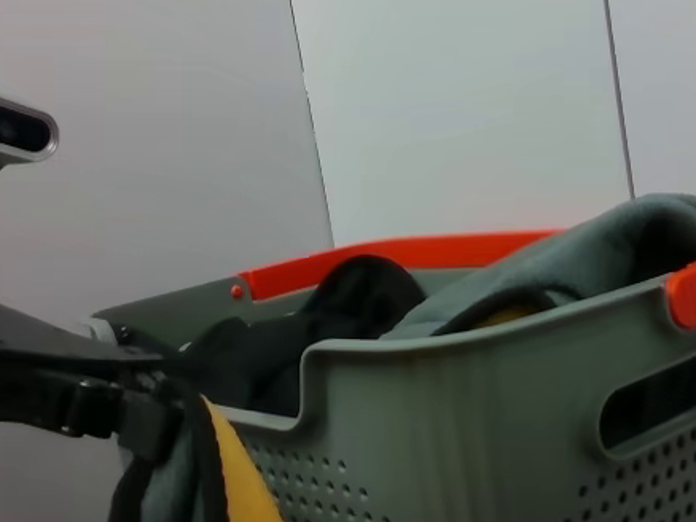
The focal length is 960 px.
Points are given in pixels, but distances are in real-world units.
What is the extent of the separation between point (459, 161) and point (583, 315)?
37.2 centimetres

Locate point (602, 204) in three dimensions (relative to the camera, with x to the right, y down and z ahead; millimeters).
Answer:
(161, -36, 601)

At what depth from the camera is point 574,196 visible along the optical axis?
62.4cm

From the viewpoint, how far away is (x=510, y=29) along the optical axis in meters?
0.647

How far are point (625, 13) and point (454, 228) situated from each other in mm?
242

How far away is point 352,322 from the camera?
2.075ft

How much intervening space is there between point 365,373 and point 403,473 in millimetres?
41

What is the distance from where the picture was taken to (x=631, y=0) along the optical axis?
549 mm

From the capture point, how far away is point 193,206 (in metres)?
0.851

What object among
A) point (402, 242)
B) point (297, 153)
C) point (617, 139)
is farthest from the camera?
point (297, 153)

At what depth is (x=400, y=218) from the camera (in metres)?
0.812

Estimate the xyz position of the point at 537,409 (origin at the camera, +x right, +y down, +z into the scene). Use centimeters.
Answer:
(7.1, 5.6, 36.1)

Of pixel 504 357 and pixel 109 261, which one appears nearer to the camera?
pixel 504 357

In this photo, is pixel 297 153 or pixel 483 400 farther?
pixel 297 153

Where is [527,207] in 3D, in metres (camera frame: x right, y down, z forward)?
(0.126, -0.037, 0.667)

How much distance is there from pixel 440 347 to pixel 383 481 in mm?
67

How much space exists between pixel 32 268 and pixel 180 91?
19.2cm

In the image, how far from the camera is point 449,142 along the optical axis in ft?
2.399

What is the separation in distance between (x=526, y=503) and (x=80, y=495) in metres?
0.533

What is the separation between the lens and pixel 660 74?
1.768ft

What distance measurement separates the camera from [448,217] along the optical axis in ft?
2.469

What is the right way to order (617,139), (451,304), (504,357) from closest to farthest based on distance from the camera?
(504,357)
(451,304)
(617,139)

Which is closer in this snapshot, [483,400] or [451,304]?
[483,400]
